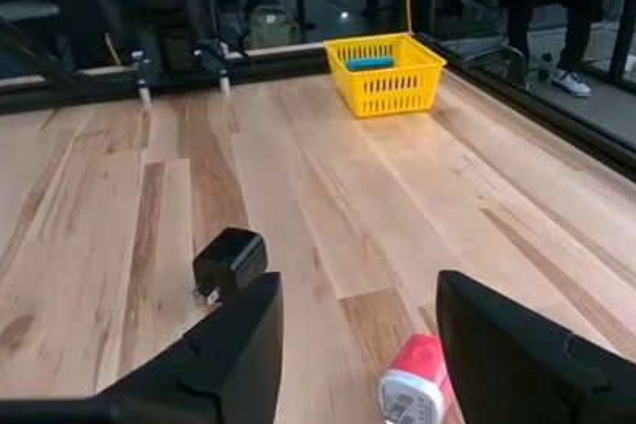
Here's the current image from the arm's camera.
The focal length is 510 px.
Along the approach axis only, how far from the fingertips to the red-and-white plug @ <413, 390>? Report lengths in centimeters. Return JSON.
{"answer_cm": 8.2}
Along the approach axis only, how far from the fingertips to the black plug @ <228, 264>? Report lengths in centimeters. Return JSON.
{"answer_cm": 18.0}
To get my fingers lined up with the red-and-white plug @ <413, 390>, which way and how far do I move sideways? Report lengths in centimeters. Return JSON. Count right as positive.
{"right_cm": 3.1}
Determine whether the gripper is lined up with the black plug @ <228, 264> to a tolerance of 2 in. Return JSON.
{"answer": false}
